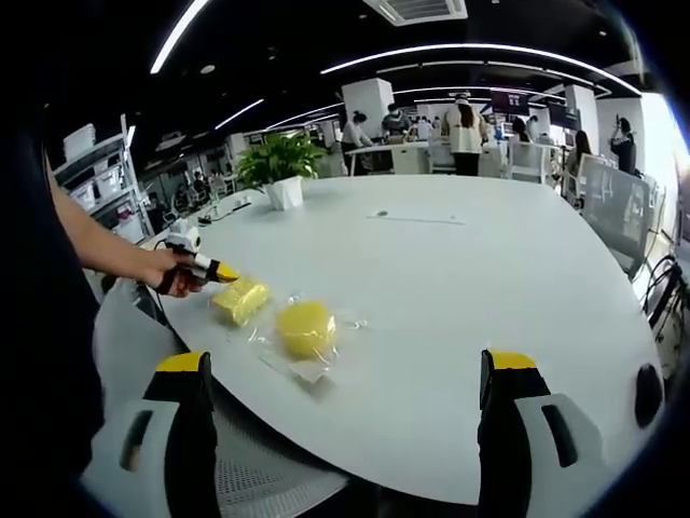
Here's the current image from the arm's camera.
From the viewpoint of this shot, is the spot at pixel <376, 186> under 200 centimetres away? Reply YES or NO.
YES.
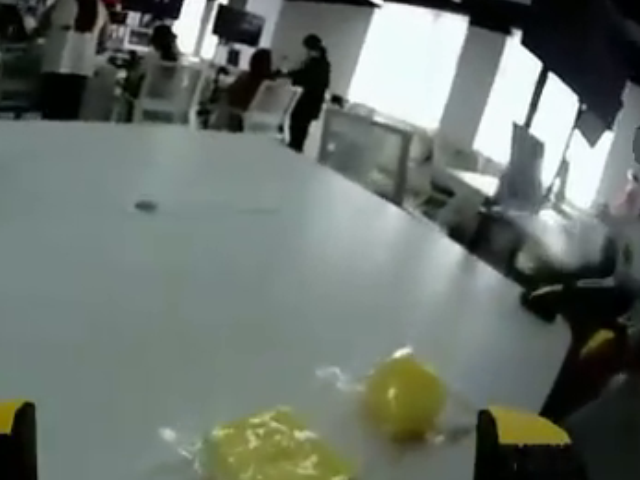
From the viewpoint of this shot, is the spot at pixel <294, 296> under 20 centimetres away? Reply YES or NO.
NO.
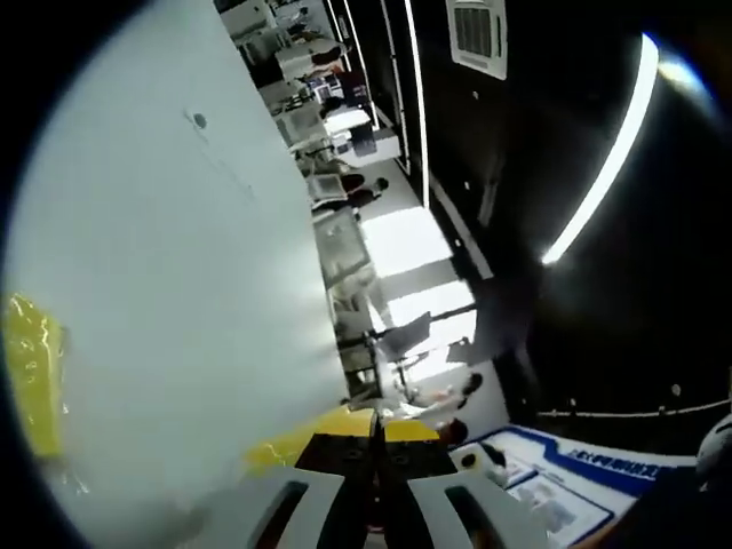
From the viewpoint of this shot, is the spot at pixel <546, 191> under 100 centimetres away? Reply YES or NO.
NO.
